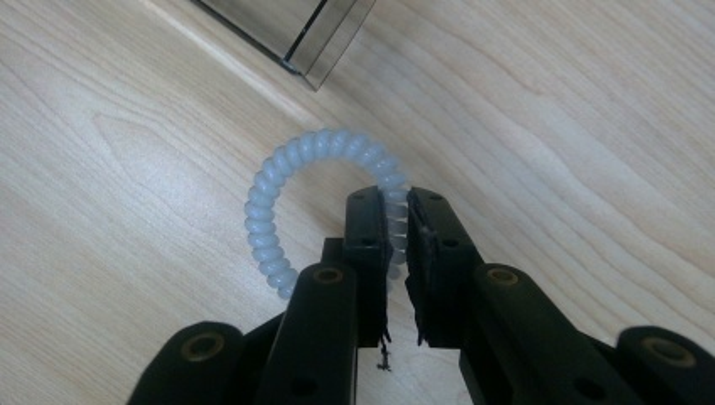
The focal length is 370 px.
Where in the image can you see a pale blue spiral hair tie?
(290, 181)

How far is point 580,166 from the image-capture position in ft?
0.547

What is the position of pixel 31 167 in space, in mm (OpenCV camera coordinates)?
(-141, -15, 158)

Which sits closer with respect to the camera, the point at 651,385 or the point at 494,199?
the point at 651,385

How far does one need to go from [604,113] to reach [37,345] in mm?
275

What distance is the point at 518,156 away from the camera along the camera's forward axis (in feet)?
0.543

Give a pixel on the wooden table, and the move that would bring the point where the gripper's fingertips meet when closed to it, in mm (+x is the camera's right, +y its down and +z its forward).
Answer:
[548,125], offset (78, -41, 53)

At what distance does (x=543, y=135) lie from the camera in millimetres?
165

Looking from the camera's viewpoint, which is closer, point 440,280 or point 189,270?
point 440,280

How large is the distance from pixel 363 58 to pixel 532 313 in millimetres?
131

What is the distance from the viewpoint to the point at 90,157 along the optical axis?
0.159 metres

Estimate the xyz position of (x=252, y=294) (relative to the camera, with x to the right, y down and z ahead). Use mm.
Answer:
(-47, 41, 164)

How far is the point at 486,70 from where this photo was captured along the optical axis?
0.535ft

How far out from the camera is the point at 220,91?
0.159m

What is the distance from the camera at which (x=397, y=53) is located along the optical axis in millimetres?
161

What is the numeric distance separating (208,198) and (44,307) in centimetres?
8.8

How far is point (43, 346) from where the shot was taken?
0.162 m

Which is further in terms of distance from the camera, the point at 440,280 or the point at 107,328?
the point at 107,328

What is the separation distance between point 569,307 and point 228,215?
162 mm
